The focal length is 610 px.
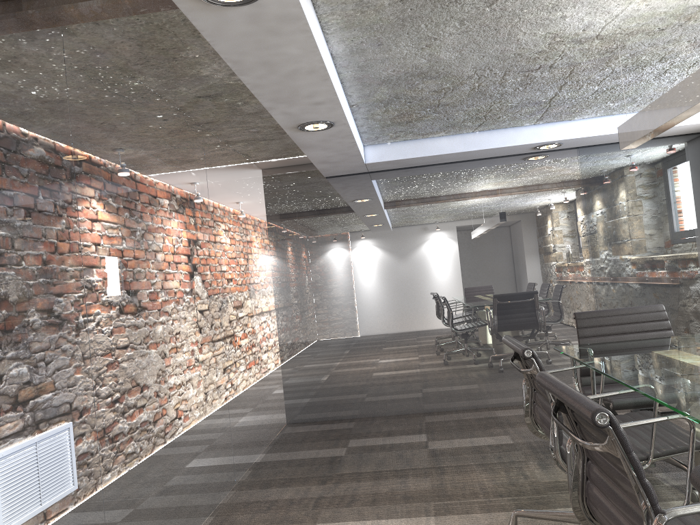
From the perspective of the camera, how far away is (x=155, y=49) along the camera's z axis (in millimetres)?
2480

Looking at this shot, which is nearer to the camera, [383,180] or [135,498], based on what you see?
[135,498]

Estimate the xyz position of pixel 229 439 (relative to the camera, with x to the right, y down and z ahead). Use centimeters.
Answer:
(-71, 104, 355)

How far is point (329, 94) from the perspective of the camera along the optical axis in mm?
2862

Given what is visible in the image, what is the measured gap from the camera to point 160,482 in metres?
2.59

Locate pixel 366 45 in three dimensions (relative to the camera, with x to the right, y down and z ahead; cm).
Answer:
(7, -95, 266)

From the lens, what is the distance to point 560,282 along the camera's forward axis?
192 inches

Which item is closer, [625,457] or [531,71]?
[625,457]

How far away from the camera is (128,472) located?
7.65ft

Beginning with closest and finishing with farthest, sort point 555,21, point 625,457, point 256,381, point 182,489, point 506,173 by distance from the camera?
point 625,457, point 555,21, point 182,489, point 256,381, point 506,173

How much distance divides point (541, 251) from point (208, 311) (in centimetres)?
279

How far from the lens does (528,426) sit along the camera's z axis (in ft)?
8.31

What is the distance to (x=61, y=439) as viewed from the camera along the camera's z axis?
192cm

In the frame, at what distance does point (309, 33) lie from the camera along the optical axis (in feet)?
7.03

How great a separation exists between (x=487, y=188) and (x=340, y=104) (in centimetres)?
224

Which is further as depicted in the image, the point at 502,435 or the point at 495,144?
the point at 495,144

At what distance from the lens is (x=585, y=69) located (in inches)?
131

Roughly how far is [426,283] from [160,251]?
8.61 feet

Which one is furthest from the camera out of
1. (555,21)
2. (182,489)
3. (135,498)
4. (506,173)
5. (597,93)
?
(506,173)

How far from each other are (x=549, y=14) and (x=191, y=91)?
1707 mm

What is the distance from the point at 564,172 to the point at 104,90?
12.0 feet

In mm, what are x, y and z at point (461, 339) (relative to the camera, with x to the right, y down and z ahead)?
(910, 626, 4937)

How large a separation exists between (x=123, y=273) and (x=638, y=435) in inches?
81.8
